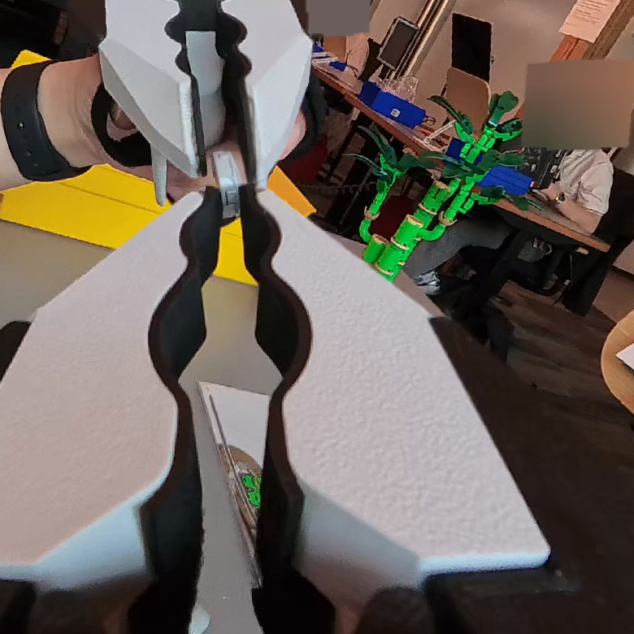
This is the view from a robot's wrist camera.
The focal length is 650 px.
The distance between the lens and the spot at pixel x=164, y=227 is 11.3 centimeters.
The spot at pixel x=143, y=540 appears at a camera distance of 7.1 centimeters.
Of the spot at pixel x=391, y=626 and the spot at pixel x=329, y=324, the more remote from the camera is the spot at pixel x=329, y=324.
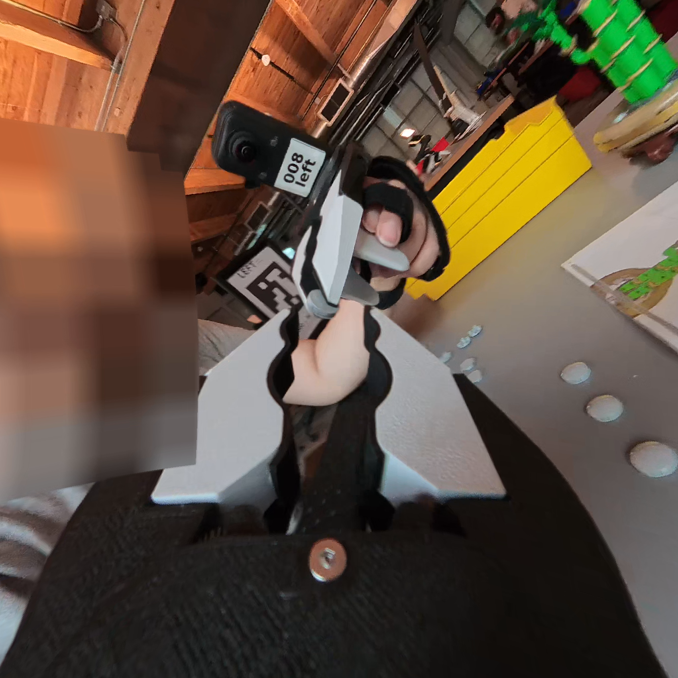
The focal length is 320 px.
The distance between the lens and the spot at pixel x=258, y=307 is 84.1 centimeters.
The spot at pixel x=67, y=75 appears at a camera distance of 254.3 centimeters.
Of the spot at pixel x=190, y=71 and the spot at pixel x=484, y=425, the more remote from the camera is the spot at pixel x=190, y=71.
